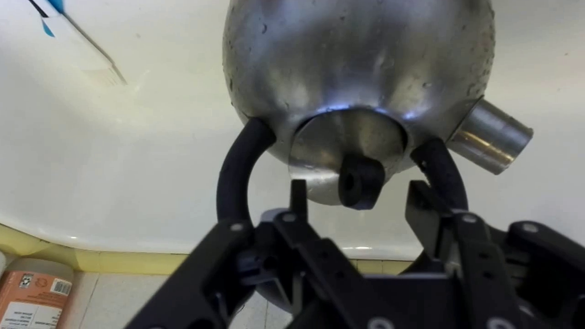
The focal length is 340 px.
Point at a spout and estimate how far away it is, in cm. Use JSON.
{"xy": [491, 136], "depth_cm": 18.0}
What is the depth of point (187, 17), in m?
0.292
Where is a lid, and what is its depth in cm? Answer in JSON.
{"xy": [347, 137], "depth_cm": 15.2}
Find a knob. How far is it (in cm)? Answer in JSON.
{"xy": [363, 183], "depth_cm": 14.7}
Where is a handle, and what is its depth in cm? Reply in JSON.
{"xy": [234, 183], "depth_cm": 15.2}
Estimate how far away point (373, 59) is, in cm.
13.3
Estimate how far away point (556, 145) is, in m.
0.336
